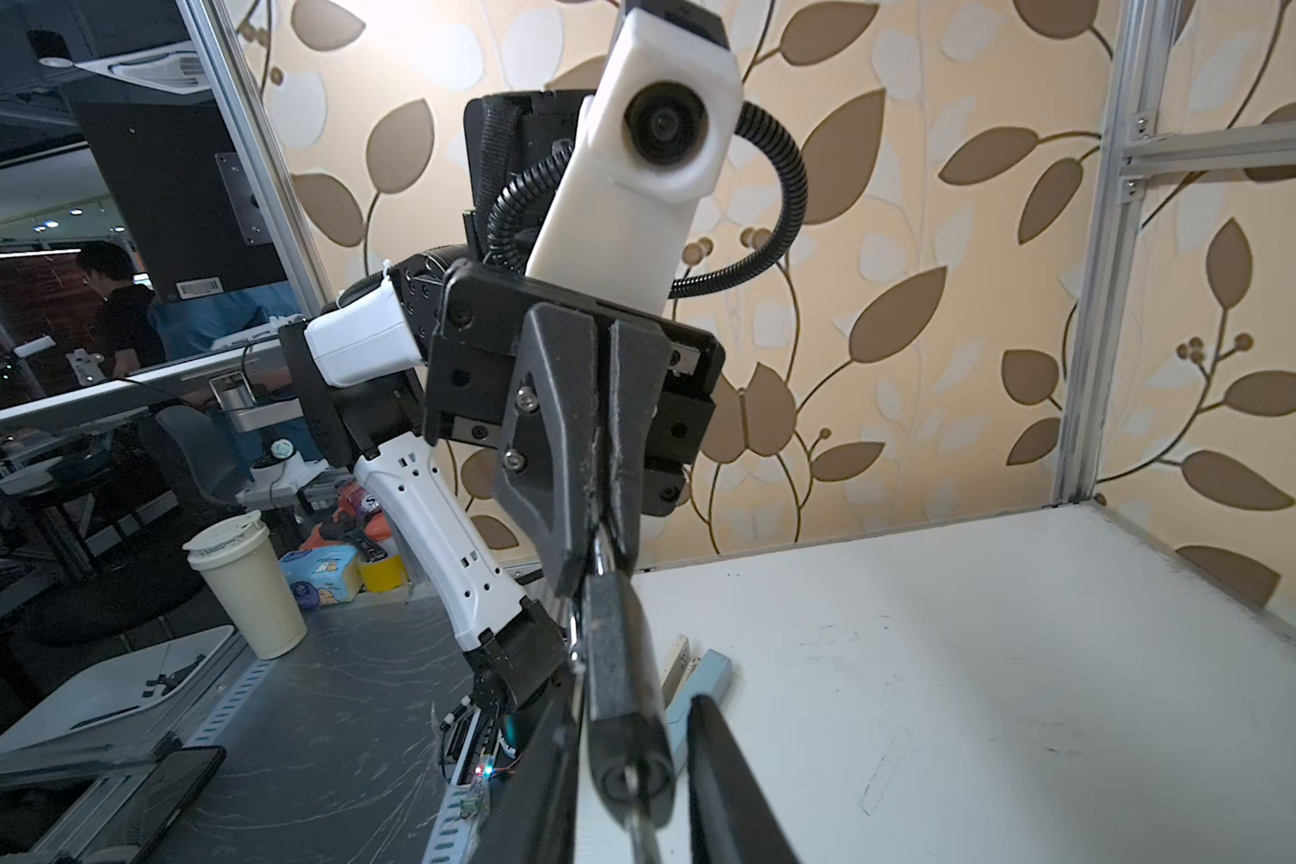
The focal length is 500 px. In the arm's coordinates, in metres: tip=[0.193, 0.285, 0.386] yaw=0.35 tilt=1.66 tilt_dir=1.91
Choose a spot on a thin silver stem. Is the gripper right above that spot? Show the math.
Thin silver stem: at (647, 847)
Spot straight below the gripper: (627, 723)
Error right in the image ≈ 0.003 m
Error up in the image ≈ -0.023 m
Image right, in the arm's axes = (cos(yaw), sin(yaw)) = (cos(0.35), sin(0.35)) = (0.939, 0.343)
Image up, in the arm's axes = (-sin(yaw), cos(yaw)) = (-0.343, 0.939)
Move = error right × image right + error up × image up = 0.003 × (0.939, 0.343) + (-0.023) × (-0.343, 0.939) = (0.011, -0.021) m
Goal = tip + move = (0.193, 0.285) + (0.011, -0.021) = (0.204, 0.264) m
Length of the move = √(0.011² + (-0.021)²) = 0.024 m
Lined up (within 0.02 m)? 0.024 ≥ 0.02, so no
